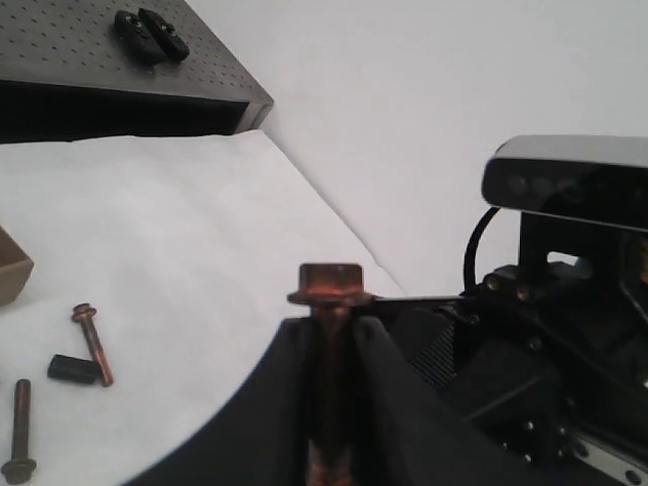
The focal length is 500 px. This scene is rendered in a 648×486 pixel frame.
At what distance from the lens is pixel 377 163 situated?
80.8 centimetres

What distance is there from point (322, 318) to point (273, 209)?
65.9cm

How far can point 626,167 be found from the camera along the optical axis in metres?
0.15

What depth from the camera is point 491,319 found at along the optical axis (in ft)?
0.62

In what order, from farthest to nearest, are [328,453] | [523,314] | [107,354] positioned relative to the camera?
[107,354]
[523,314]
[328,453]

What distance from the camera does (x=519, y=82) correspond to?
0.67 m

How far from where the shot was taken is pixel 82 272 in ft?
1.60

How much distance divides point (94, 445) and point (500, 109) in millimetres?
611

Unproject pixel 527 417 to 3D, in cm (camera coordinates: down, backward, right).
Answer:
(5.6, -16.7, 6.5)

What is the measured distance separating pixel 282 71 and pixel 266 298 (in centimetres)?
44.8

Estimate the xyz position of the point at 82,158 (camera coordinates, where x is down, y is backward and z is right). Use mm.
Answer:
(-98, -586, -279)

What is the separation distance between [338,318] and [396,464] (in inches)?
1.81

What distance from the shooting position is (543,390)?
16.8 centimetres

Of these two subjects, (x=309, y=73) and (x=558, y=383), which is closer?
(x=558, y=383)

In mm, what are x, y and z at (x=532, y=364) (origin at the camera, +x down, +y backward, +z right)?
(41, -174, 70)

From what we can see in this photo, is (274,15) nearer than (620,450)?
No

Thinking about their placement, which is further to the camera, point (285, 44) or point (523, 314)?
point (285, 44)

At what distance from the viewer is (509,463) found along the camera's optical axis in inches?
2.54

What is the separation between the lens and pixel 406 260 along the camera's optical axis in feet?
2.68

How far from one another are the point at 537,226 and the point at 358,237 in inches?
26.24

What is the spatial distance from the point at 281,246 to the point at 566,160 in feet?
1.86

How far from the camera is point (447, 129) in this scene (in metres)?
0.73

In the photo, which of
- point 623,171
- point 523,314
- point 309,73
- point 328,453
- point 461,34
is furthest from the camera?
point 309,73
